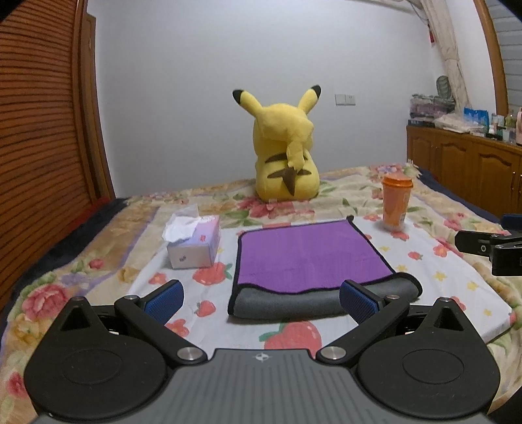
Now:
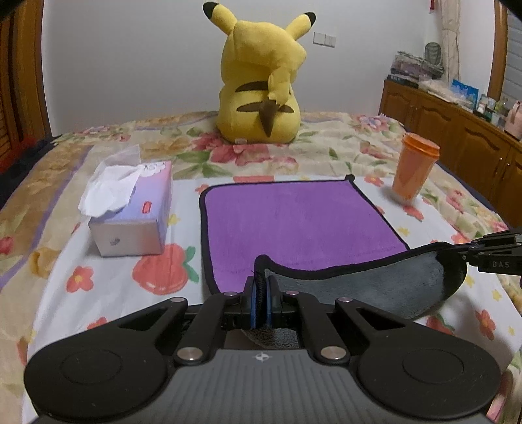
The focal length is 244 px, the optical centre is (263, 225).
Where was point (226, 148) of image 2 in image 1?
[262, 207]
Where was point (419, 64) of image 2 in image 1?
[431, 102]
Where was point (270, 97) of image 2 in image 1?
[289, 165]
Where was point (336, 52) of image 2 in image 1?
[358, 109]
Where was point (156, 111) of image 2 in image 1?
[209, 180]
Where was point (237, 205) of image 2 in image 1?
[262, 241]
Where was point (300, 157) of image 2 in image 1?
[318, 208]
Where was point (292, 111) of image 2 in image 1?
[310, 173]
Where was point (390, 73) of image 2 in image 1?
[410, 118]
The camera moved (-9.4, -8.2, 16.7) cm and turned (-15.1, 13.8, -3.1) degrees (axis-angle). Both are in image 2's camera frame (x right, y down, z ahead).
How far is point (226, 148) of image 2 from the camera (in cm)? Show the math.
Same point in image 1: (262, 207)
Lens distortion: small
Without the rotation = (262, 207) rotated by (15.1, -13.8, 3.1) degrees = (203, 136)
Parallax in x = 203 - 226 = -23 px
Pixels from centre = 203 - 263 = -60 px
Depth = (focal length * move right - pixels from centre * move ahead) / parallax = (244 * (-9.4) - (-60) * 16.7) / (-23) = (-2293.6 - (-1002)) / (-23) = -1291.6 / (-23) = 56.2 cm
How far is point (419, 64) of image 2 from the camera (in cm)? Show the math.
Same point in image 1: (431, 102)
Lens distortion: too large to triangulate
Estimated depth ≈ 116.3 cm
